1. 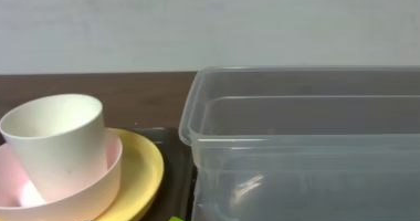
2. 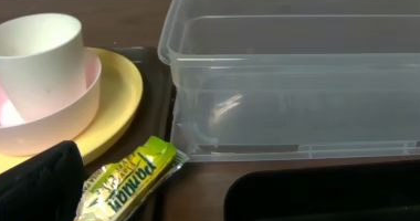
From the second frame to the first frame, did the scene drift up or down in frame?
down

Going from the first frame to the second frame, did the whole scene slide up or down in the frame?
up

